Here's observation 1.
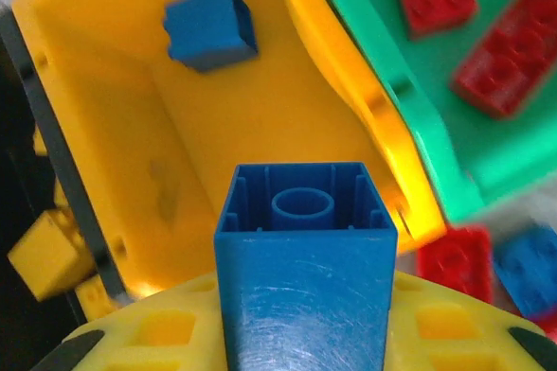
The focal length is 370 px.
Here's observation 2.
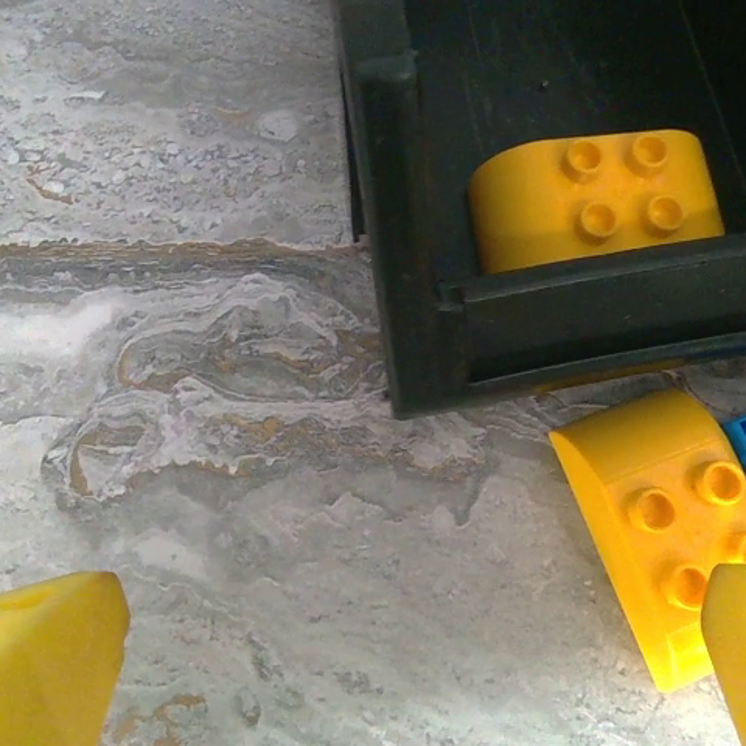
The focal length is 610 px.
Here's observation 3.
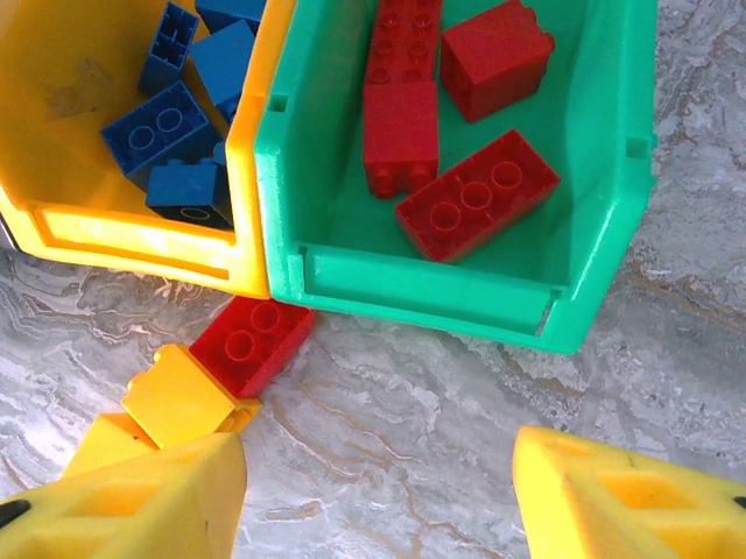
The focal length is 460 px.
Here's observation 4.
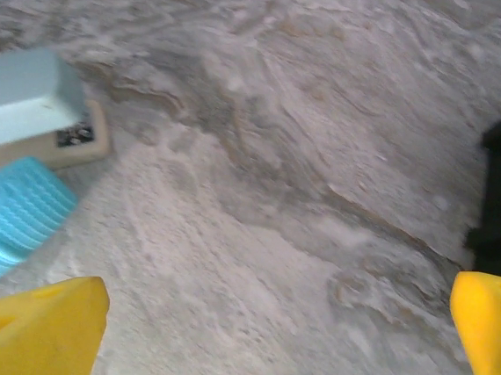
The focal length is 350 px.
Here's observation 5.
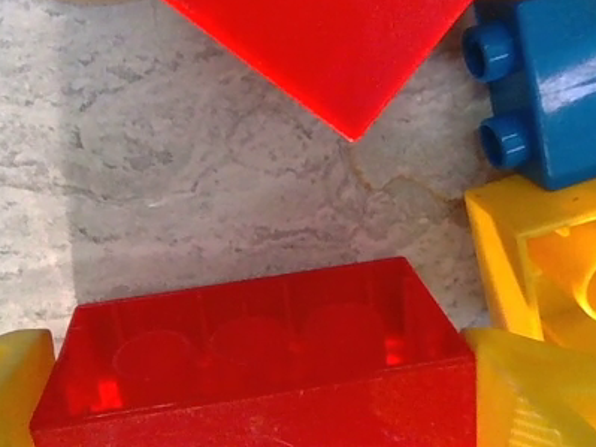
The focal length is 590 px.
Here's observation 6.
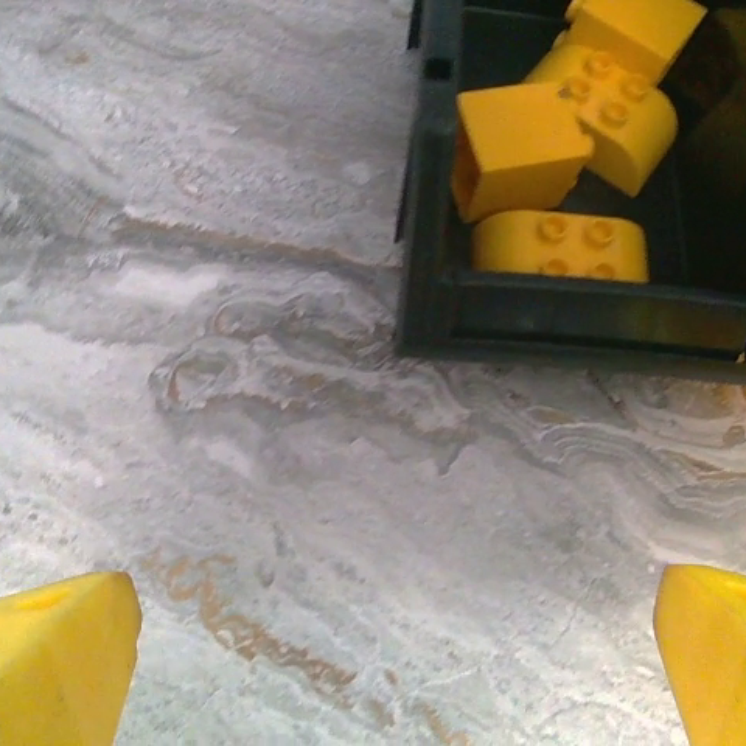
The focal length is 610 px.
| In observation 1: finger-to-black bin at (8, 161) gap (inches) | 10.2 |
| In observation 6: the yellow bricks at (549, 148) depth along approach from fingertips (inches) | 5.6 |
